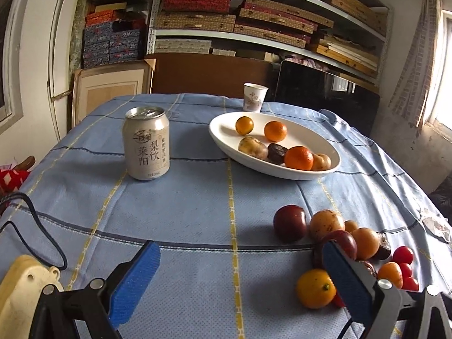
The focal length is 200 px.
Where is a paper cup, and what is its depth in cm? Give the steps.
Position in the image: (254, 97)
Edge pixels: (243, 96), (264, 99)
Apparent span = √((264 - 243)² + (99 - 96)²) = 21 px
Physical span ≈ 6.2 cm
Depth = focal length · physical span / apparent span = 200 · 6.2 / 21 = 59.0 cm
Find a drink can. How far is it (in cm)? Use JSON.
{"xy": [146, 144], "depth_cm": 22.1}
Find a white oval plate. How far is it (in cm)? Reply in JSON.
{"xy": [254, 161], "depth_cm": 27.3}
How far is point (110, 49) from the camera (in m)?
0.973
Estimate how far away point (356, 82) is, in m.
1.303
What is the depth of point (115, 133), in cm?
34.5
